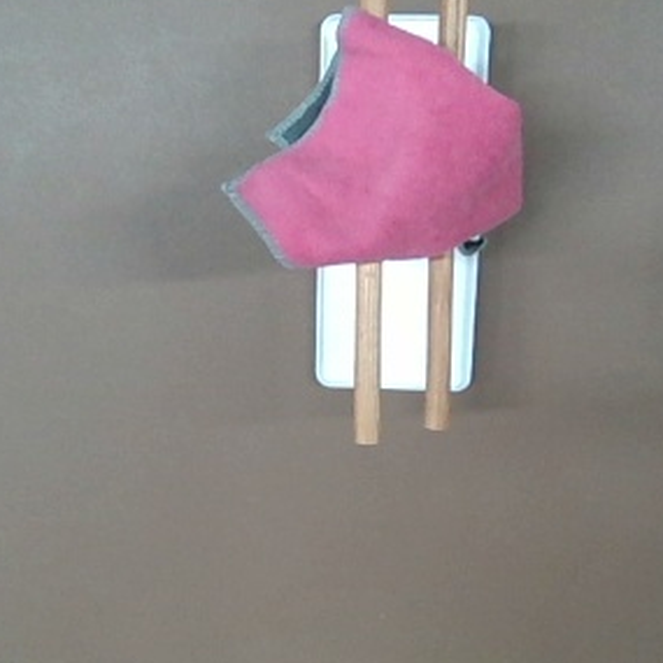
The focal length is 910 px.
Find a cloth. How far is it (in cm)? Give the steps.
Pixel: (398, 159)
Opposite edges: (325, 264), (461, 67)
Size in pixels = sqrt((461 - 325)^2 + (264 - 67)^2) = 239 px
True size: about 11.4 cm
Distance = focal length * true size / size in pixels = 910 * 11.4 / 239 = 43.4 cm
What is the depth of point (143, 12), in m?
0.575
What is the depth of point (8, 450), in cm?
65.3
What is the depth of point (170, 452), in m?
0.649
